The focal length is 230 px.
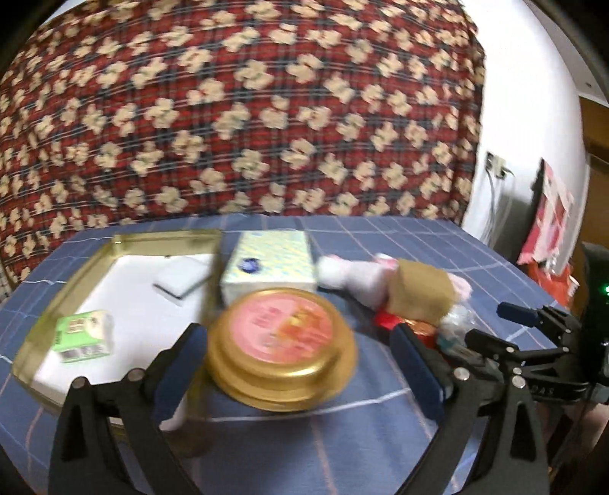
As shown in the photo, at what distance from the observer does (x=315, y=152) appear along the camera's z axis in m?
0.494

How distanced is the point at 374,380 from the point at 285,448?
0.320 ft

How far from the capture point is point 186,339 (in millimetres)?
90

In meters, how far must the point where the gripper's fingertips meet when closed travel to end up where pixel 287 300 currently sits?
0.064

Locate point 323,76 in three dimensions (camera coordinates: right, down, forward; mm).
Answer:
(56, -406, 393)

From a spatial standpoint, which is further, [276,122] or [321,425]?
[276,122]

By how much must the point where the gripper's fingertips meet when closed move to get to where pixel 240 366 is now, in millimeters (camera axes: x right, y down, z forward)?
(-36, 33, 4)

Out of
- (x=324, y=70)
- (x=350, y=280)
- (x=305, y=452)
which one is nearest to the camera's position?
(x=305, y=452)

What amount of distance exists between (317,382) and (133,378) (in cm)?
11.2

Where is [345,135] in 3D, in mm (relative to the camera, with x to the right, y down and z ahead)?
(112, -296, 488)

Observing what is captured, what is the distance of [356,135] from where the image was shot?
0.495 meters

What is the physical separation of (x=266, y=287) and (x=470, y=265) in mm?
439

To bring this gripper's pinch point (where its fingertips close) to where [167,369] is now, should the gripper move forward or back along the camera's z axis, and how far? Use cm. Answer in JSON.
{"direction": "back", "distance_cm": 6.0}

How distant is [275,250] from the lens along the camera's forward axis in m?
0.268

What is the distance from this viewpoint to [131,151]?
37.2 centimetres

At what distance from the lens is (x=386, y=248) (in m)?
0.437

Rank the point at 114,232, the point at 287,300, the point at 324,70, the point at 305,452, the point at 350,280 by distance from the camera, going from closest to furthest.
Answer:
the point at 305,452 < the point at 287,300 < the point at 350,280 < the point at 324,70 < the point at 114,232

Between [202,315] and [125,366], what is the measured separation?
0.100 m

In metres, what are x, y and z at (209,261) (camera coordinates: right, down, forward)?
(-0.128, 0.001, 0.321)

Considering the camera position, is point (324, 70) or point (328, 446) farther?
point (324, 70)

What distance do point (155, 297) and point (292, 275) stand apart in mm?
170

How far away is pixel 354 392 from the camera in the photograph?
0.555ft

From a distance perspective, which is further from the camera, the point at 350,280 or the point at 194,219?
the point at 194,219

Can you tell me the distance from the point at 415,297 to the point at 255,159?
42.4cm

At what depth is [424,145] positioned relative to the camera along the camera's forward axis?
1.736 feet

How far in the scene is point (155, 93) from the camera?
321mm

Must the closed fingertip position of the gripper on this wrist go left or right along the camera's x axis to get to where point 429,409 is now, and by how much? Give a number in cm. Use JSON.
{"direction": "right", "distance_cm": 4.8}
